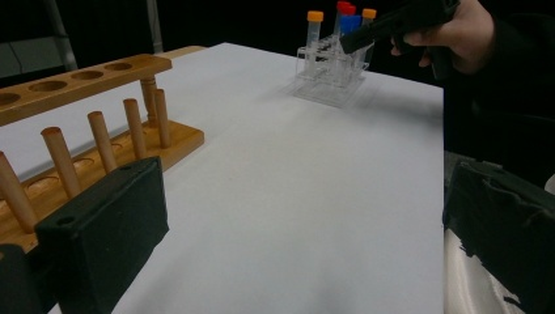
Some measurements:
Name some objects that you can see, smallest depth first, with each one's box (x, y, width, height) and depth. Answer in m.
wooden test tube rack: [0, 55, 204, 198]; 0.276 m
blue-capped test tube: [305, 10, 18, 66]; 0.389 m
clear plastic tube rack: [293, 12, 80, 95]; 0.431 m

